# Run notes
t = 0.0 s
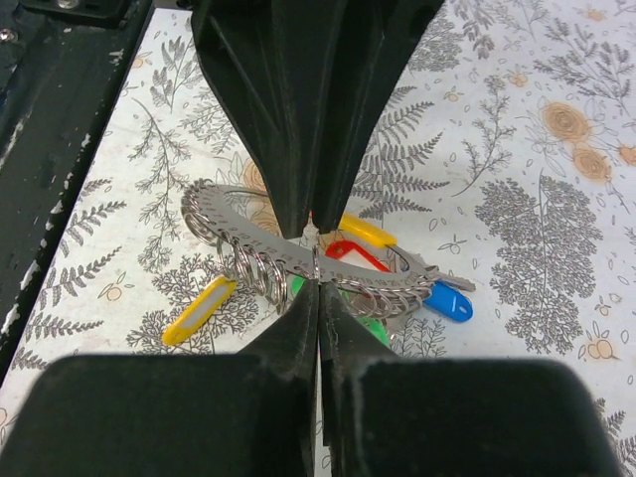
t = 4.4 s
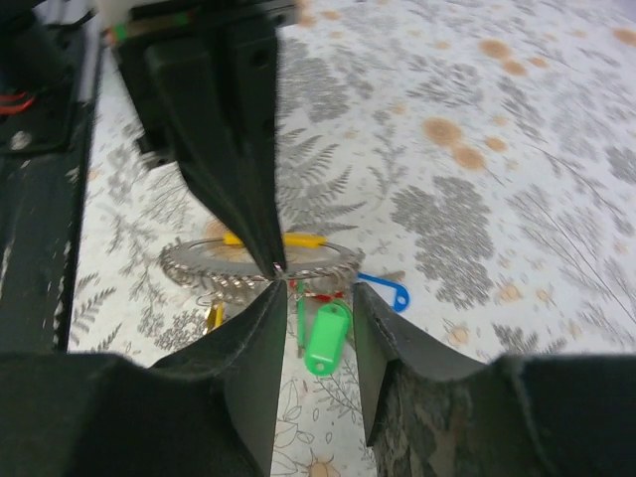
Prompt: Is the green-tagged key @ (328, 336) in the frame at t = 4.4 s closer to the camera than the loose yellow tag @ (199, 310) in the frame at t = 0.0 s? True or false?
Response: False.

